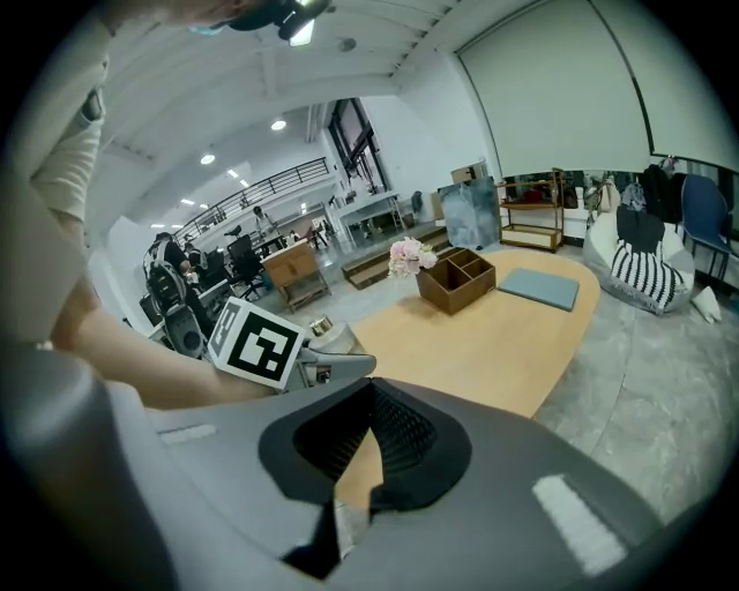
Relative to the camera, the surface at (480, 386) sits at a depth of 26.1 cm.
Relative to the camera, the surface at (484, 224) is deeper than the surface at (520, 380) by 139.1 cm.
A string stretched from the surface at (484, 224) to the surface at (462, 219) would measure 24.5 cm.
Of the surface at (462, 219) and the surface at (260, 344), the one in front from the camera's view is the surface at (260, 344).
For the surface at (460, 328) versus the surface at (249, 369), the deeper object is the surface at (460, 328).
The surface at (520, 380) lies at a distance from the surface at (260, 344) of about 39.1 cm.
